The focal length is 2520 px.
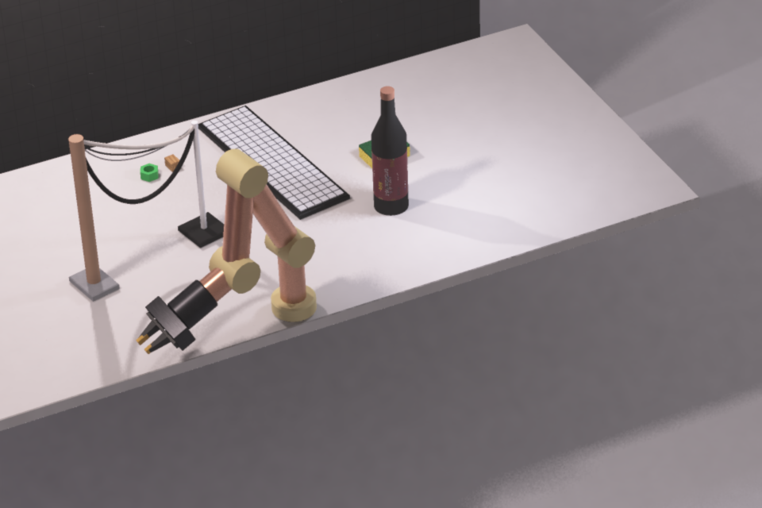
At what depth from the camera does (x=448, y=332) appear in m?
6.134

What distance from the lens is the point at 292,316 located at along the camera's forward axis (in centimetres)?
516.1

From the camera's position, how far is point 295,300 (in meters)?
5.162

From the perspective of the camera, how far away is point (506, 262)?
5329 millimetres

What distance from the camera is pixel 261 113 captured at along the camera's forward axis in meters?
5.784

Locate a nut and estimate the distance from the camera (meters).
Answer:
(149,172), 5.576 meters

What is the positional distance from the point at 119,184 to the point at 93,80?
447 millimetres

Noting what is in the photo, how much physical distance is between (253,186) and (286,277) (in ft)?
0.963

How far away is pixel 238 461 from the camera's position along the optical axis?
18.980 ft

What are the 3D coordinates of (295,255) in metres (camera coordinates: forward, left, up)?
(5.075, 0.172, -0.004)

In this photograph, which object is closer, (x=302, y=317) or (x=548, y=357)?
(x=302, y=317)

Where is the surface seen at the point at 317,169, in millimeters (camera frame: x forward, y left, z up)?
(5577, 140, 187)

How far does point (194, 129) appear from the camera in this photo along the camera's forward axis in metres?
5.256

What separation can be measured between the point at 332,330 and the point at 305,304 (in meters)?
0.993

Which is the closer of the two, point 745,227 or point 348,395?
point 348,395

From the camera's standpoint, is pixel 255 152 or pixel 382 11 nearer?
pixel 255 152

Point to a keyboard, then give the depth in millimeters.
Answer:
[279, 159], 5608 millimeters

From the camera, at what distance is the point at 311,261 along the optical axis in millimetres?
5335

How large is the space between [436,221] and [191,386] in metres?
0.892
